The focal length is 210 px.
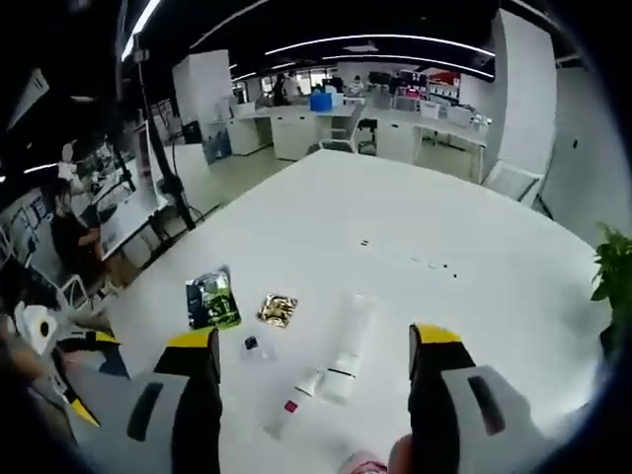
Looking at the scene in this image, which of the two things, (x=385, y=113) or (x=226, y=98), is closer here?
(x=385, y=113)

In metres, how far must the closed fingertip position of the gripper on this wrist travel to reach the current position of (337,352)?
0.216

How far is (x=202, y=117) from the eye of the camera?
327.9 cm

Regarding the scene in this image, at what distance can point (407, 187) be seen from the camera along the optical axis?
0.676 metres

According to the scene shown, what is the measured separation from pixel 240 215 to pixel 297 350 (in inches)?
18.05

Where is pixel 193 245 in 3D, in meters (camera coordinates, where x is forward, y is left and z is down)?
(0.539, 0.355, 0.025)

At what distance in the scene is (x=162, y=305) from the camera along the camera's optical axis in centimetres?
38.0

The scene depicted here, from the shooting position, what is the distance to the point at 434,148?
3252 millimetres

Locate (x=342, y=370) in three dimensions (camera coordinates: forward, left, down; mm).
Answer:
(248, -40, 189)

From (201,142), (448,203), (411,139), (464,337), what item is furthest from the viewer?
(201,142)

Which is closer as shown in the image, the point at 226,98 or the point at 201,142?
the point at 226,98

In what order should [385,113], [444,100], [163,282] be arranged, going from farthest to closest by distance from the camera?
[444,100], [385,113], [163,282]

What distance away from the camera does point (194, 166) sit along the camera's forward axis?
68.50 inches

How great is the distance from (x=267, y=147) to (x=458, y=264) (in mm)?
3985

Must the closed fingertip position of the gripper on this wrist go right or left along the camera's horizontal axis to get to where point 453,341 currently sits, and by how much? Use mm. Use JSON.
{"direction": "right", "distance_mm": 58}

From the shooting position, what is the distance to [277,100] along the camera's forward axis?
3.741m

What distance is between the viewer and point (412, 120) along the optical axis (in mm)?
1856

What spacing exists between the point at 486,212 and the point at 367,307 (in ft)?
1.871

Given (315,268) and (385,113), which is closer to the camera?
(315,268)

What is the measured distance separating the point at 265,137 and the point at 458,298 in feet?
12.998

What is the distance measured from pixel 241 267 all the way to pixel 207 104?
4.419m

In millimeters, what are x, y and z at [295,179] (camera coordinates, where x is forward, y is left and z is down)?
(789, 70, -225)

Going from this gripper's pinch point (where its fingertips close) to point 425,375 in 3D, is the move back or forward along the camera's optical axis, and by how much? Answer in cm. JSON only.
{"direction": "back", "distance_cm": 6.5}

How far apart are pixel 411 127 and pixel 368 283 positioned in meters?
2.040

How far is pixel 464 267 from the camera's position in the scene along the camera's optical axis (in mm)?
388

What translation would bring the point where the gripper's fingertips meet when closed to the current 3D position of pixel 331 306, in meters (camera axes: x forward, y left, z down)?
(0.238, -0.021, 0.072)

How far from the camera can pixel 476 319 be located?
287 millimetres
